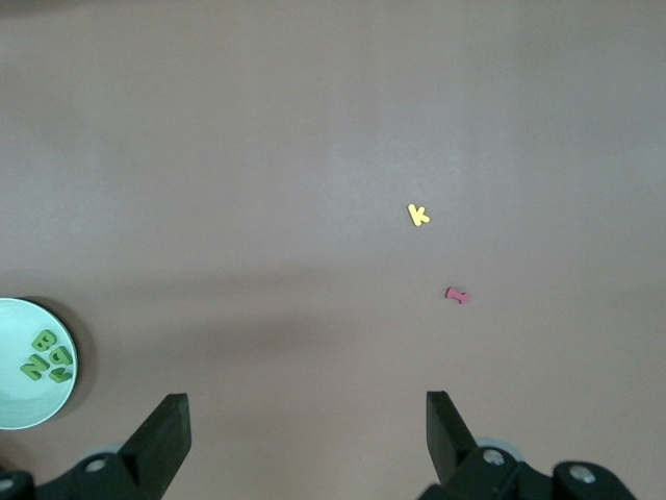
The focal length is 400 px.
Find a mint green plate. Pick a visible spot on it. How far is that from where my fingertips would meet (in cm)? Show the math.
Where the fingertips would meet: at (308, 398), depth ~ 16.4 cm
Mint green plate: at (37, 351), depth ~ 60.7 cm
Forward = object depth - fingertip depth = 60.7 - 16.4 = 44.3 cm
Right of the fingertips ~ -44.2 cm
Down from the fingertips ~ 9.2 cm
Distance = sqrt(forward**2 + right**2 + down**2) = sqrt(44.3**2 + (-44.2)**2 + 9.2**2) = 63.3 cm
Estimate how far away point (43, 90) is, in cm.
58.9
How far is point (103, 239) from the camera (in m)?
0.61
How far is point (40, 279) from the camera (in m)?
0.61
